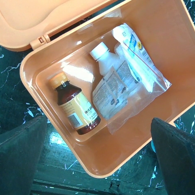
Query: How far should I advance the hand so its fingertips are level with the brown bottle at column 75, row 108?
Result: 7.7 cm
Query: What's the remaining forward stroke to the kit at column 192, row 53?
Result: 13.0 cm
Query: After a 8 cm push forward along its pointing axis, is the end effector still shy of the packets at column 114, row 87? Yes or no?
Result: Yes
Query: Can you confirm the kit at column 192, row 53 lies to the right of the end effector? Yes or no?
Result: Yes
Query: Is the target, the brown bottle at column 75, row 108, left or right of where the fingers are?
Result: Left
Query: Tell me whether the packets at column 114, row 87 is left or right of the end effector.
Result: Right
